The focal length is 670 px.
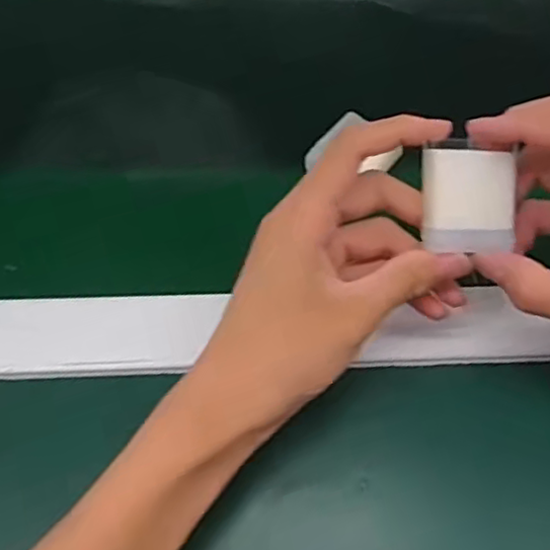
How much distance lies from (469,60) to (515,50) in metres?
0.056

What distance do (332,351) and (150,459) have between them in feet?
0.262

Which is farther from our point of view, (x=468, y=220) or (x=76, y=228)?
(x=76, y=228)

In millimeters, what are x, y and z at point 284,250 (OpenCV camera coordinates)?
(5, -11, 286)

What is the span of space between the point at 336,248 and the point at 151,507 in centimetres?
13.3

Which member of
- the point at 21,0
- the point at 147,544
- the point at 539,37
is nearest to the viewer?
the point at 147,544

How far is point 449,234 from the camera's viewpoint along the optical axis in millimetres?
294

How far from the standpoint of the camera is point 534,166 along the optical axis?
304 mm

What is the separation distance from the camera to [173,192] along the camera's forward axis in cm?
73.1

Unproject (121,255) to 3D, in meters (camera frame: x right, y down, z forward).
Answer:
(-0.151, -0.023, 0.697)

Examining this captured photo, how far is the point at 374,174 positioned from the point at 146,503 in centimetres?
16.2

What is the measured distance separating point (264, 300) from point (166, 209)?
464 mm

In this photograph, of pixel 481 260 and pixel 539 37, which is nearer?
pixel 481 260

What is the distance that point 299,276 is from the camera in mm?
285

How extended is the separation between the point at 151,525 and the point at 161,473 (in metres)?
0.018

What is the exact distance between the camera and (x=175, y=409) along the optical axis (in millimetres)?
276

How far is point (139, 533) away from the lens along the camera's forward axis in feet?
0.872

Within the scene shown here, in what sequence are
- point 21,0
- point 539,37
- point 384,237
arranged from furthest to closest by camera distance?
point 21,0 → point 539,37 → point 384,237

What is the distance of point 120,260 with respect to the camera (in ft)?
2.286

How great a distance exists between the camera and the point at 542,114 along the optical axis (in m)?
0.275

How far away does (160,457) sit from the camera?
0.269m

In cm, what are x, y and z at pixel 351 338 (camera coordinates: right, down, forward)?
(3.4, 2.6, 29.0)
